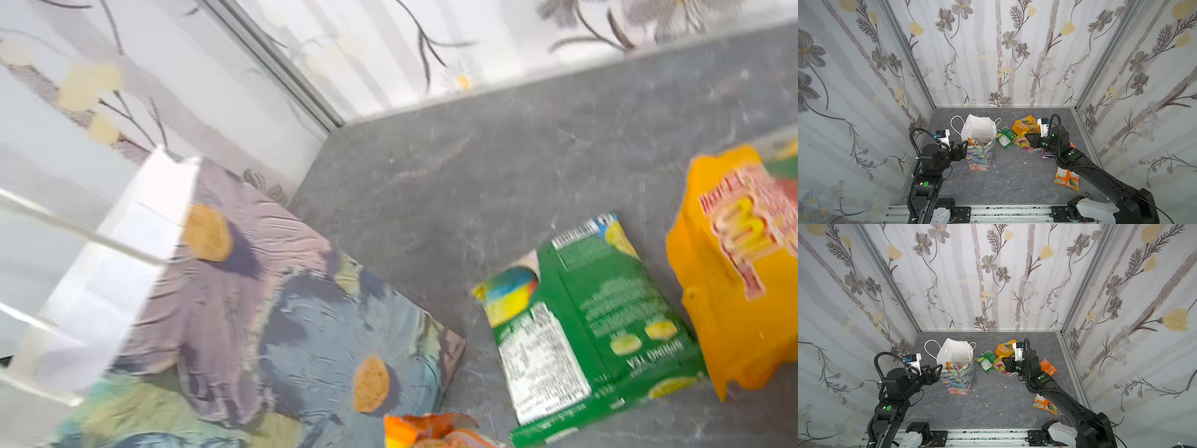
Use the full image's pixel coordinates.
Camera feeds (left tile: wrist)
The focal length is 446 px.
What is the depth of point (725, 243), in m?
0.251
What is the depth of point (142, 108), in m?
0.659
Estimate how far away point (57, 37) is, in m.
0.586
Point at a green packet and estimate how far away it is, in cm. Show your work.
Pixel: (590, 323)
Edges: (543, 243), (613, 414)
Size in the image = √((613 − 543)² + (414 − 243)²) = 185 px
Actual size ≈ 13.6 cm
Depth = focal length × actual size / size in the image = 446 × 13.6 / 185 = 32.8 cm
